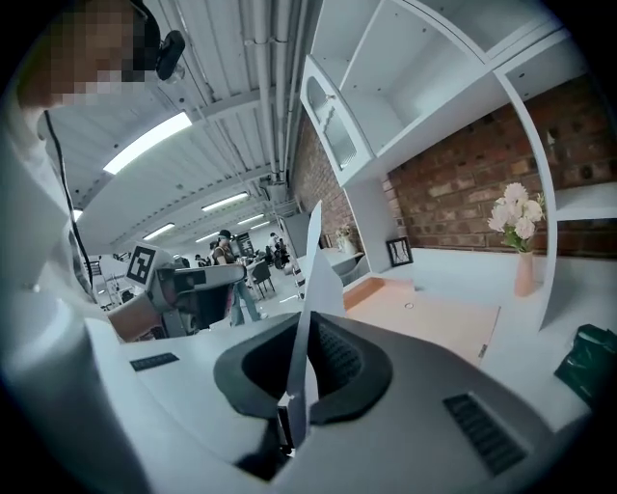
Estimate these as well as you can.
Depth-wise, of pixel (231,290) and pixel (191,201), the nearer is pixel (231,290).
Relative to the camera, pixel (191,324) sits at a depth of 17 centimetres.
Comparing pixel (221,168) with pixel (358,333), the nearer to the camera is pixel (358,333).
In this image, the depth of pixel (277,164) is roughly 268 centimetres.
